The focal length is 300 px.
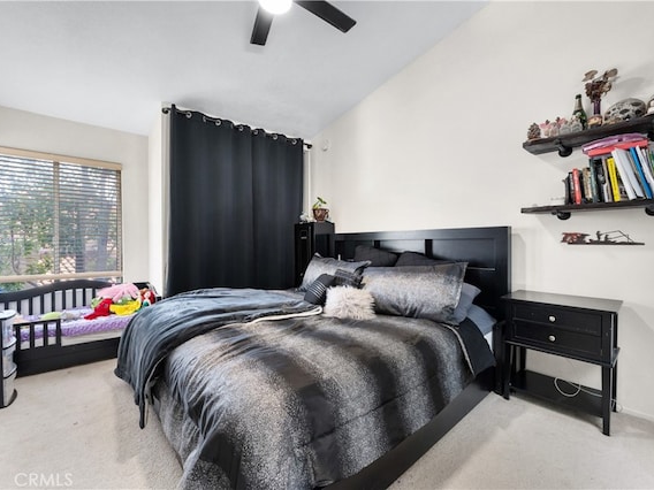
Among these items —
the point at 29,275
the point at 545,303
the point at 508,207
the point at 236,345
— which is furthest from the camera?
the point at 29,275

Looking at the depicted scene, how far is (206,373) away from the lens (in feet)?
4.02

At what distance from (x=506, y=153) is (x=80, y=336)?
4057 mm

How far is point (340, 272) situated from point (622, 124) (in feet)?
6.45

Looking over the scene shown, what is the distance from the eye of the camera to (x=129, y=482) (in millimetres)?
1384

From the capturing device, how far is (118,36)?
2.34 metres

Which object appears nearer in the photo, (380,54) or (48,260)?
(380,54)

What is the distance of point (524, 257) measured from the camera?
227 cm

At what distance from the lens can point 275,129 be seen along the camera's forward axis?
4.14 m

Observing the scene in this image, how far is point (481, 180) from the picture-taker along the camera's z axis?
247 centimetres

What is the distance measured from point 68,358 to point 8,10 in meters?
2.76

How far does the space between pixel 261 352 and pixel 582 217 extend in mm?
2206

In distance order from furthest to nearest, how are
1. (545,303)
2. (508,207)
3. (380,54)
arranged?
1. (380,54)
2. (508,207)
3. (545,303)

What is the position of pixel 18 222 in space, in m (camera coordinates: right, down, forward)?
(-3.54, -0.26, 3.38)

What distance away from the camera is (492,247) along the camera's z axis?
7.73ft

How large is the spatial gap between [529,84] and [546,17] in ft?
1.42

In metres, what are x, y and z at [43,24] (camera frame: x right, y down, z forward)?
(-2.11, -1.64, 2.19)

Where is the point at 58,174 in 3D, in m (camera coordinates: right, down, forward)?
(-3.29, -0.87, 3.60)

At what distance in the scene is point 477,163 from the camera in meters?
2.49

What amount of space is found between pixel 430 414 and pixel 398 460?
252mm

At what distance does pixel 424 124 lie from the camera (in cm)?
287

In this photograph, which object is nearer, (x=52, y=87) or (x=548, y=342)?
(x=548, y=342)

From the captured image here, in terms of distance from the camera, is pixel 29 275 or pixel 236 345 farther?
pixel 29 275
